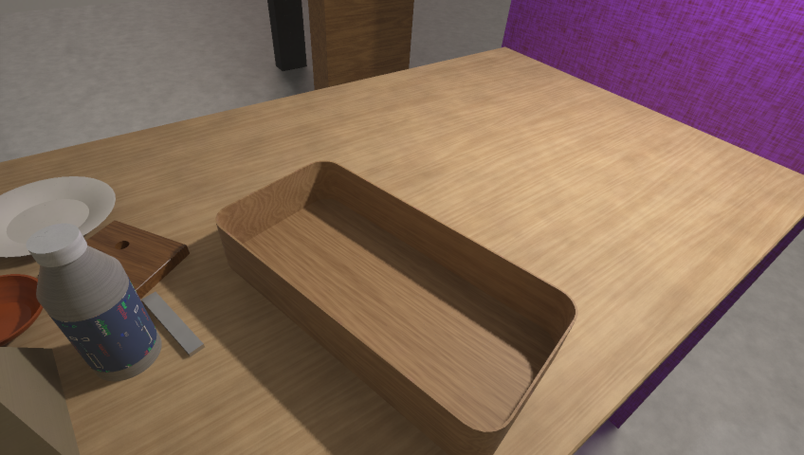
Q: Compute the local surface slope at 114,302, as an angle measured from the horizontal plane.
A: approx. 89 degrees
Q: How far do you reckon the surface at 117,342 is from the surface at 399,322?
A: approx. 23.9 cm
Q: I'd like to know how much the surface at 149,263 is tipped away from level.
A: approx. 0 degrees
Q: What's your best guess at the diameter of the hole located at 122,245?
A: approx. 1.4 cm
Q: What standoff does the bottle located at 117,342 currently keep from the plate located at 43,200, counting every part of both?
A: approx. 13.5 cm
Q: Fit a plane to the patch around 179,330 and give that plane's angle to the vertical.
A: approx. 90 degrees
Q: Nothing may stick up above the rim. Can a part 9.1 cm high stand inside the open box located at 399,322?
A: no
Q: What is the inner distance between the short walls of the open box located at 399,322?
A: approx. 33.7 cm
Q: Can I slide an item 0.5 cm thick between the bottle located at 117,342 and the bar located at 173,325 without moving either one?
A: yes
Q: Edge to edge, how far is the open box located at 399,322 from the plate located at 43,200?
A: approx. 14.9 cm
